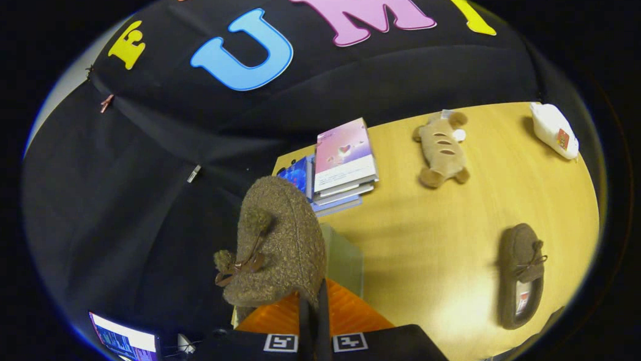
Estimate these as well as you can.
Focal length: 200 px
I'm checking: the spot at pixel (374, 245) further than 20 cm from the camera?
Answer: yes
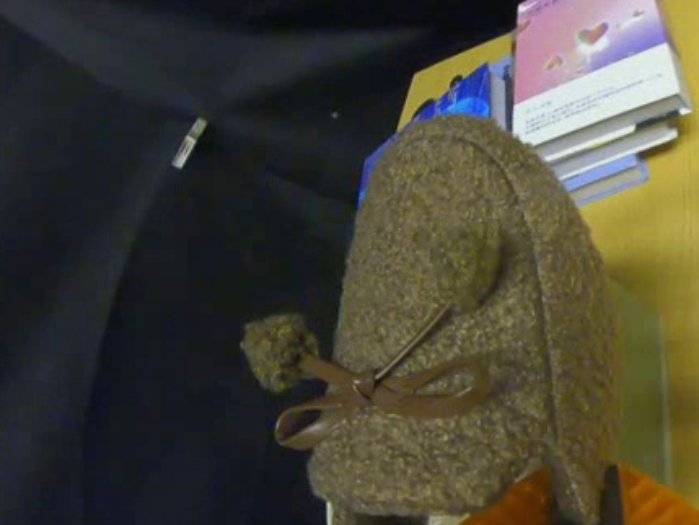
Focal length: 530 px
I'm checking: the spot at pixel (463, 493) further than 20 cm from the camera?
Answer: no
